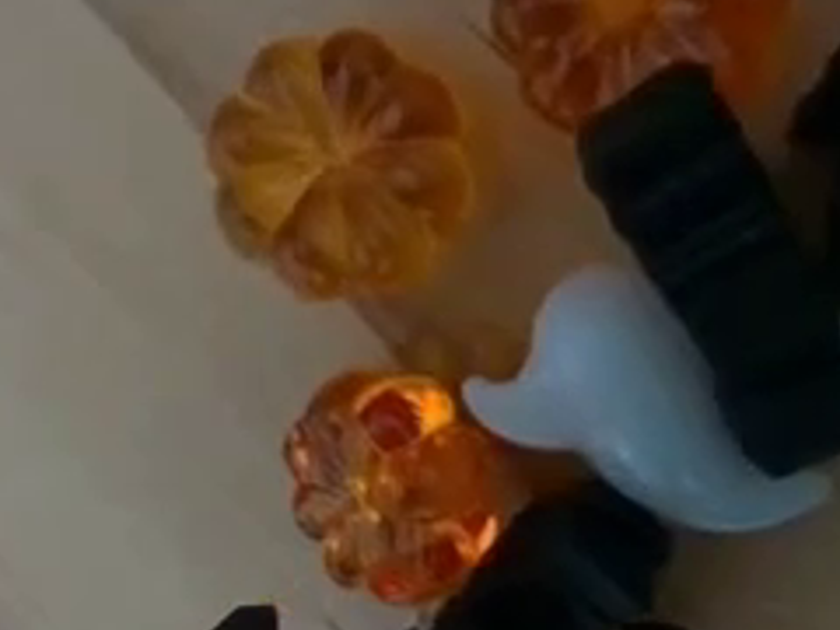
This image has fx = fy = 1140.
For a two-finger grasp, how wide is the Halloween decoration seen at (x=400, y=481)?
about 0.9 inches
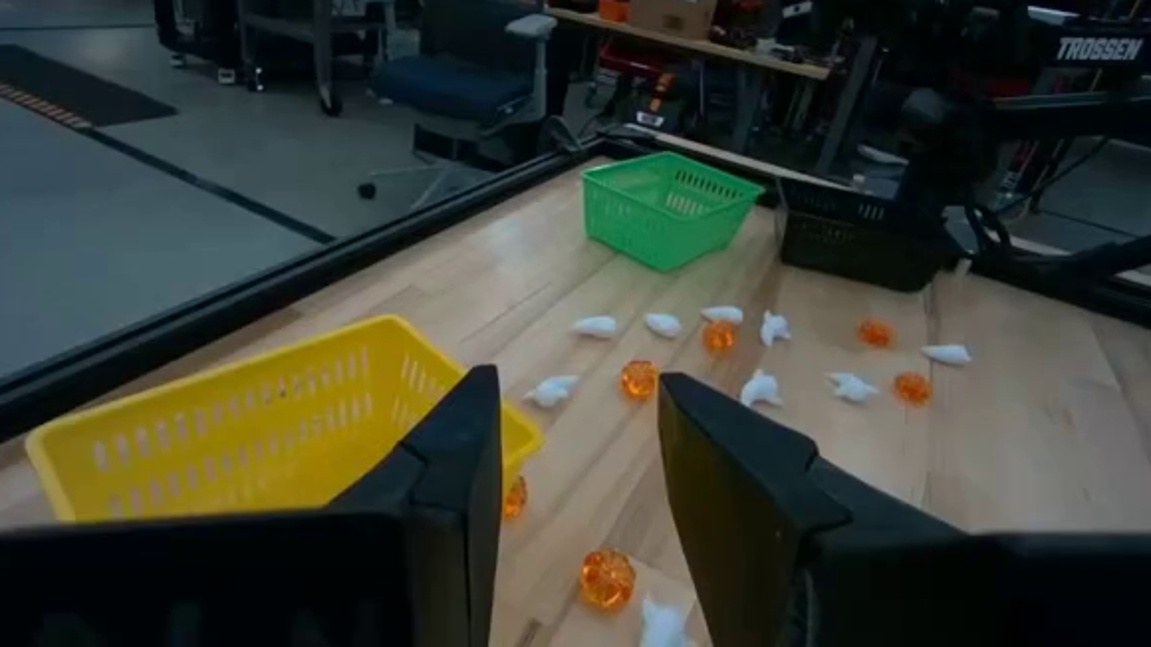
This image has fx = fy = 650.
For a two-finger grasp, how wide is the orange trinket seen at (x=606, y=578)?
about 0.9 inches
